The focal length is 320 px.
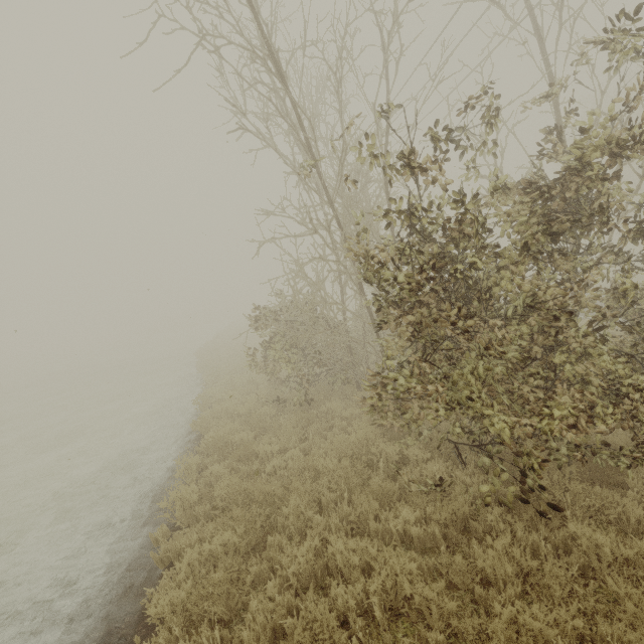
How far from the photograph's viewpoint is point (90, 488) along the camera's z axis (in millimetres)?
8305

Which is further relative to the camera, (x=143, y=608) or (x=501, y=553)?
(x=143, y=608)

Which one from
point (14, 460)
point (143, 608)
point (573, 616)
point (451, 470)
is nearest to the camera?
point (573, 616)

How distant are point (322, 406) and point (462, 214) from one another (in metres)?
6.88

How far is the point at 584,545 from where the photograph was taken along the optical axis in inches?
144

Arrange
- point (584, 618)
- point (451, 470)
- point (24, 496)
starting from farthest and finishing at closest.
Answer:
1. point (24, 496)
2. point (451, 470)
3. point (584, 618)

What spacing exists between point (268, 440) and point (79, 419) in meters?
12.3

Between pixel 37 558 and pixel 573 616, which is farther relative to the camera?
pixel 37 558

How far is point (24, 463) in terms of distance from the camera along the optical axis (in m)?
11.1

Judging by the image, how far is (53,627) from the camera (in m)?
4.46

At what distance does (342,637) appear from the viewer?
317 centimetres

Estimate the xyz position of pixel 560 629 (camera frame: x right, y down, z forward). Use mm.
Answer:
(2203, 2834, 2969)

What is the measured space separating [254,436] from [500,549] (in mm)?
6235

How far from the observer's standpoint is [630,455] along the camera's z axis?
4.39 metres

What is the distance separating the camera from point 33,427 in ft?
49.1

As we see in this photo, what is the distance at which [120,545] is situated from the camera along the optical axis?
19.0 ft

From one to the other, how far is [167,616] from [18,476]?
1007 cm

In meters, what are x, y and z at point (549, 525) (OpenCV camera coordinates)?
(2.96, 2.64, 4.18)

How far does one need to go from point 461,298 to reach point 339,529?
3919 mm

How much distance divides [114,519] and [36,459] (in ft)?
24.2

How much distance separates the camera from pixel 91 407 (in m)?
16.6

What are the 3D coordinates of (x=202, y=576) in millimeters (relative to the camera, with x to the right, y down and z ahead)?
(-1737, 3702, 4691)

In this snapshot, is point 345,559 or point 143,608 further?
point 143,608
